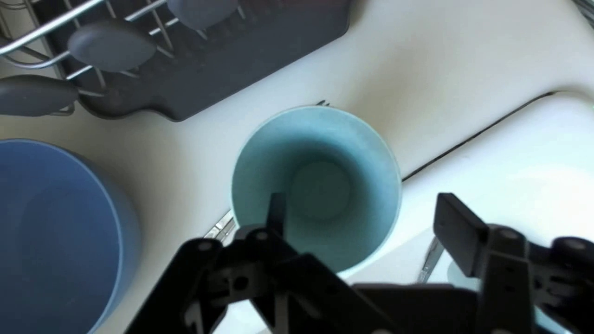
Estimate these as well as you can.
Operator: How far does the point at <510, 117> lie from the point of view of this shot?
Robot: About 282 mm.
Operator: Checking: how far is the point at <577, 241> from my camera right now?
Robot: About 111 mm.
Operator: Range to the point at <543, 112>?
Robot: About 275 mm.
